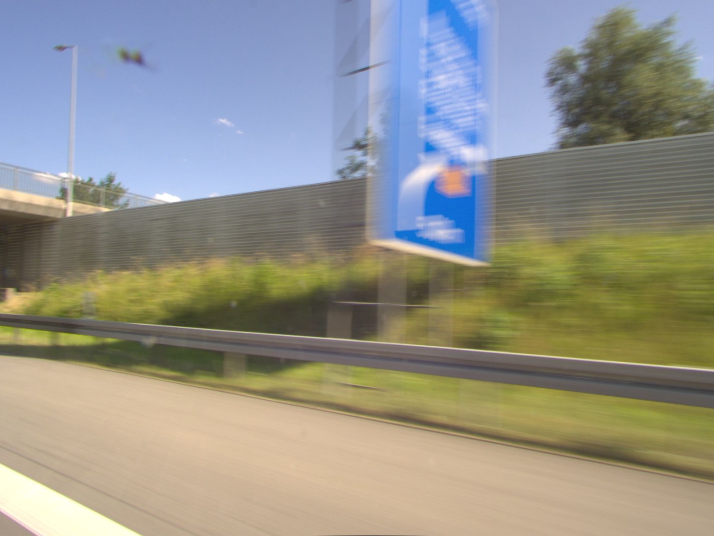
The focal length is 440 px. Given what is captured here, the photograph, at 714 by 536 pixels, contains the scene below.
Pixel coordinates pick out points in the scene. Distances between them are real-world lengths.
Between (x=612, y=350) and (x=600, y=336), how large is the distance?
1.41 feet

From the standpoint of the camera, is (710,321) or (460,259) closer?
(710,321)

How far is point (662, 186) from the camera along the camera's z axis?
32.7 feet

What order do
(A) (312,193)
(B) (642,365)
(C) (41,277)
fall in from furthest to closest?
(C) (41,277)
(A) (312,193)
(B) (642,365)

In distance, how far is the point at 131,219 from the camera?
20310mm

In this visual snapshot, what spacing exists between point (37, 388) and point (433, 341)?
6628mm

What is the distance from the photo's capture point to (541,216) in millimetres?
11125

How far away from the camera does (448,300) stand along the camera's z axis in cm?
1014

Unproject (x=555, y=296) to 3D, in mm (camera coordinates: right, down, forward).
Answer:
(4003, 544, 8694)

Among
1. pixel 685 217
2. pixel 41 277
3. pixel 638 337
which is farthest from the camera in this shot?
pixel 41 277

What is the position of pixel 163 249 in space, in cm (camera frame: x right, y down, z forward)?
(-825, -77, 1897)

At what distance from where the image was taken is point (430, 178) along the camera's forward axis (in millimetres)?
7757

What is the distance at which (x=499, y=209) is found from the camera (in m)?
11.7

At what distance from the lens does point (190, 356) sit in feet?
34.9

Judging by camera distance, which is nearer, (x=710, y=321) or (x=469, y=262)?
(x=710, y=321)

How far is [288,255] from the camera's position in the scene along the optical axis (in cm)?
1537

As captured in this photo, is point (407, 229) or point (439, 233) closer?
point (407, 229)

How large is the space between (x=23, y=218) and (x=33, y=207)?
258 centimetres

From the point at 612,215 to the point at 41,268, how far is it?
27.3 meters

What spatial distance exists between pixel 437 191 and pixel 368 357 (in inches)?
153

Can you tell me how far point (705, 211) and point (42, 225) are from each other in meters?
29.2

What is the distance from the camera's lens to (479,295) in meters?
9.71

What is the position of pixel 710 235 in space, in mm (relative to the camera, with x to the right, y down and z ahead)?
(7674, -672, 9311)
